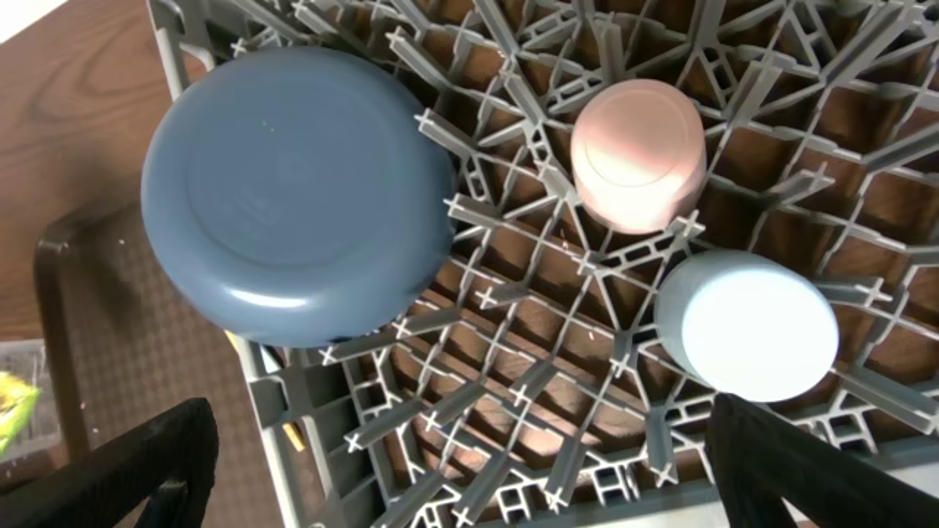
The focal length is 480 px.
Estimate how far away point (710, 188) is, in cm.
29.3
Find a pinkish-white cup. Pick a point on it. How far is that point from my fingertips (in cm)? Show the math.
Where the fingertips would meet: pixel (464, 436), depth ≈ 9.5 cm
Pinkish-white cup: pixel (637, 144), depth ≈ 21.0 cm
Forward = object depth − fingertip depth = 21.0 − 9.5 = 11.5 cm
Right of the fingertips ≈ 7.6 cm
Down from the fingertips ≈ -8.7 cm
Total distance = √(forward² + right² + down²) = √(11.5² + 7.6² + (-8.7)²) = 16.3 cm
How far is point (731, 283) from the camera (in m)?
0.196
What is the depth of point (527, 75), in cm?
33.2
